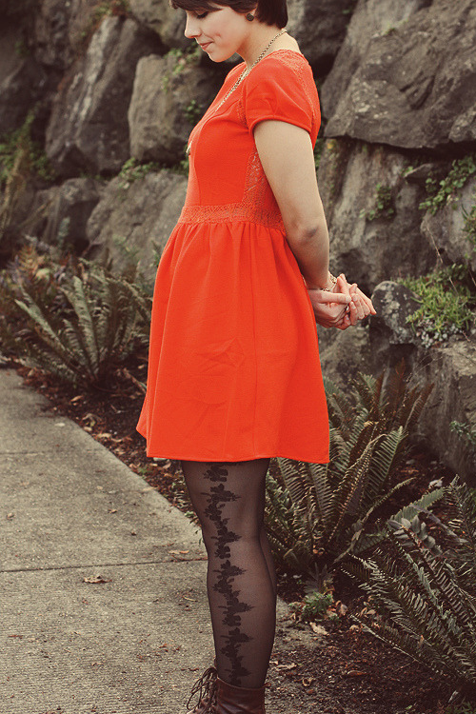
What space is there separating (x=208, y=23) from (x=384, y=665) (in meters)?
1.82

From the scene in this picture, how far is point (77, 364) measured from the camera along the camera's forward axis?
5119 millimetres

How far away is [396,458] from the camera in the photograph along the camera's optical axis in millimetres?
3533

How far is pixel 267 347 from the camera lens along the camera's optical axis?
7.02 ft

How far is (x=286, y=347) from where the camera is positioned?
2159mm

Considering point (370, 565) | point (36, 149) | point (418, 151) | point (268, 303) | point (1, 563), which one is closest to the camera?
point (268, 303)

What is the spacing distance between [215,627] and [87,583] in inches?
41.2

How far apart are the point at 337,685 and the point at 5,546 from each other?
1336 millimetres

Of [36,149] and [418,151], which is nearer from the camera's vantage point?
[418,151]

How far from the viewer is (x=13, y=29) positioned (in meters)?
9.22

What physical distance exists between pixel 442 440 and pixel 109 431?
5.71 ft

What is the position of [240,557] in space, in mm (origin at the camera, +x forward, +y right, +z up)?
(2188, 5, -461)

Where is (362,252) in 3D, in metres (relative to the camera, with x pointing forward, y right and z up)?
(4.53, 0.60, 0.50)

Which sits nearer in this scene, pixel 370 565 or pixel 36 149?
pixel 370 565

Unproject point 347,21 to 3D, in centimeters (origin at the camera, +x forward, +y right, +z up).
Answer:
(550, 64, 197)

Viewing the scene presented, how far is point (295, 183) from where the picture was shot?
205 cm

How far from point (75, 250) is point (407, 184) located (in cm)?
390

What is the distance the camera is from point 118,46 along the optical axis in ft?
24.9

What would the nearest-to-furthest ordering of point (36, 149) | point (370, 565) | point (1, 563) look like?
1. point (370, 565)
2. point (1, 563)
3. point (36, 149)

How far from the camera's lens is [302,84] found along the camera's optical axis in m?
2.06

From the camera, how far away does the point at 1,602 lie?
2985mm

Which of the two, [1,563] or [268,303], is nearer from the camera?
[268,303]

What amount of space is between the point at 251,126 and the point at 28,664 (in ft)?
5.31
